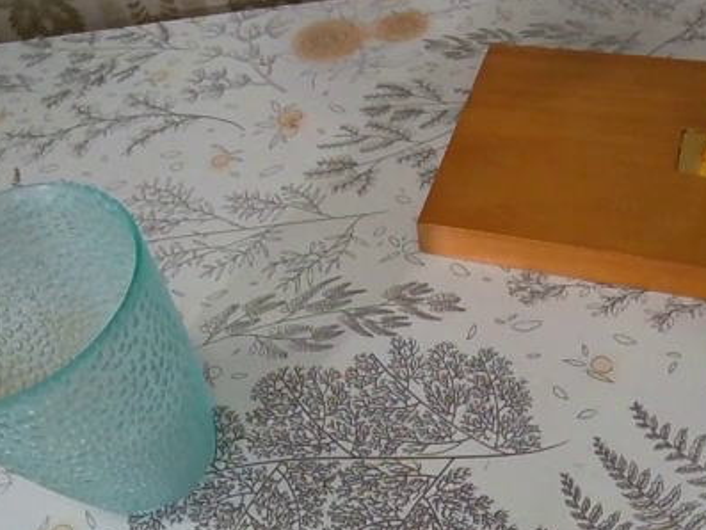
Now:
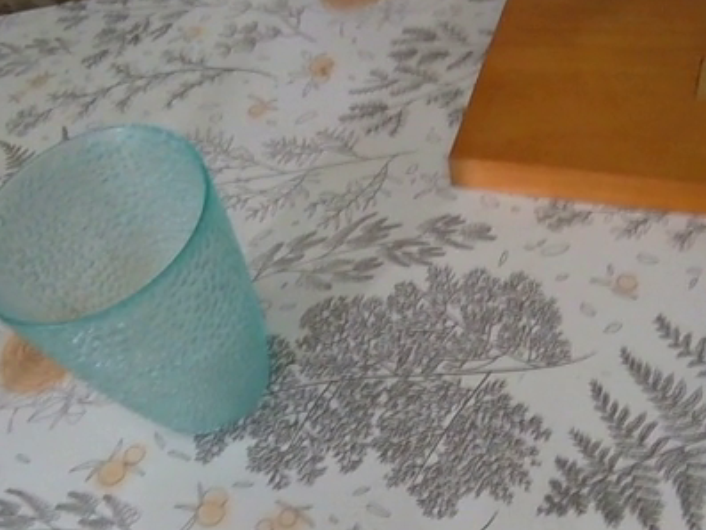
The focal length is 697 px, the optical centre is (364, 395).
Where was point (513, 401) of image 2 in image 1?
[477, 491]
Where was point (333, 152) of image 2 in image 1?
[297, 208]
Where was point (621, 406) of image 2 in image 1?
[594, 502]
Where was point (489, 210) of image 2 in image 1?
[459, 279]
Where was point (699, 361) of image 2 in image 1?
[678, 455]
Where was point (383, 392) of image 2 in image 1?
[337, 475]
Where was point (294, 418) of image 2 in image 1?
[239, 501]
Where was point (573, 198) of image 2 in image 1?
[547, 270]
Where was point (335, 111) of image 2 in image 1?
[301, 165]
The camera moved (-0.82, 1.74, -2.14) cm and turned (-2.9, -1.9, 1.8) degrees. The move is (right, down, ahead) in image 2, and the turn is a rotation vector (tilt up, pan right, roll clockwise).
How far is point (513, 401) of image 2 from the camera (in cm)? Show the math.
Match in image 1: (477, 491)
Lens distortion: small
Corrected for the turn = (477, 491) rotated by (2.9, 1.9, -1.8) degrees = (503, 452)
Disparity in y = 452 − 401 = 51 px
Pixels from centre = 452 − 395 = 57 px
Depth = (focal length × move down − pixels from centre × move ahead) / disparity = (697 × 1.74 − 57 × (-2.14)) / 51 = (1212.78 − (-121.98)) / 51 = 1334.76 / 51 = 26.2 cm
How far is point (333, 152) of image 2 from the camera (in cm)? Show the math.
Match in image 1: (297, 208)
Lens distortion: small
Corrected for the turn = (297, 208) rotated by (2.9, 1.9, -1.8) degrees = (313, 172)
Disparity in x = 313 − 333 = -20 px
Pixels from centre = 313 − 364 = -51 px
Depth = (focal length × move right − pixels from centre × move ahead) / disparity = (697 × (-0.82) − (-51) × (-2.14)) / (-20) = (-571.54 − 109.14) / (-20) = -680.68 / (-20) = 34.0 cm
